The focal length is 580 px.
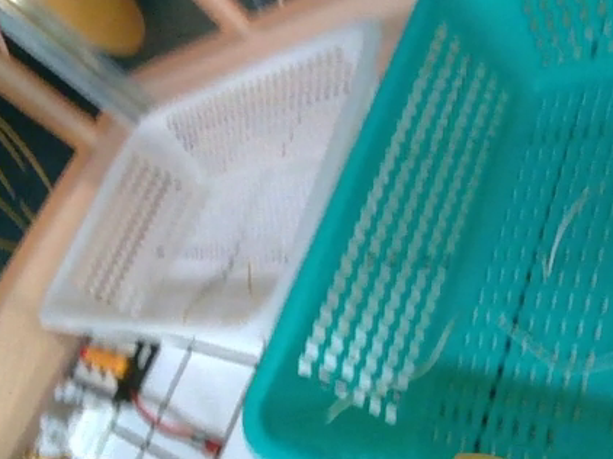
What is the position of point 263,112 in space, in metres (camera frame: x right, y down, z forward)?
(-0.041, -0.110, 0.553)

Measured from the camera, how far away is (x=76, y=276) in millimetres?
569

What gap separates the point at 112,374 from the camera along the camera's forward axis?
0.563 m

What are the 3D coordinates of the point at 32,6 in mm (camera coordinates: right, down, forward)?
(-326, -265, 680)

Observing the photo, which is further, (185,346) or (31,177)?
(31,177)

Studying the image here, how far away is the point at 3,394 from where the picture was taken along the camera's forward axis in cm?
67.1

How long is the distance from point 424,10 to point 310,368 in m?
0.244

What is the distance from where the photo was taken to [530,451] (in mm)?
295

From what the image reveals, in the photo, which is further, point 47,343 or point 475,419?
point 47,343

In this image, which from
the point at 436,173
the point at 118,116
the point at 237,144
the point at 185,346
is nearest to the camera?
the point at 436,173

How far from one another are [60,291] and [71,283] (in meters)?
0.014

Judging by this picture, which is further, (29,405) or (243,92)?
(29,405)

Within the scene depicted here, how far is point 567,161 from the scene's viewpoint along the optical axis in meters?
0.380

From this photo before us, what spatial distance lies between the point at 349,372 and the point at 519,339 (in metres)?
0.100

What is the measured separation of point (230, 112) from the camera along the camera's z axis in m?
0.578

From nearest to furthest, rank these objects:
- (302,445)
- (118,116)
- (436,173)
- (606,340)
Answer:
(302,445) → (606,340) → (436,173) → (118,116)

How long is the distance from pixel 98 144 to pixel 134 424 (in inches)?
15.82

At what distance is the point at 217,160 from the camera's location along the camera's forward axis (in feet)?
2.134

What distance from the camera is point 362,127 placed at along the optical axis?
0.360 m

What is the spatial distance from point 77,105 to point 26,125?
0.239ft

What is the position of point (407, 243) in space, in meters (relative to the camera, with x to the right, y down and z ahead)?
(0.061, 0.009, 0.357)

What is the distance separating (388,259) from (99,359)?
14.95 inches

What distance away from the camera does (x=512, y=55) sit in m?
0.413
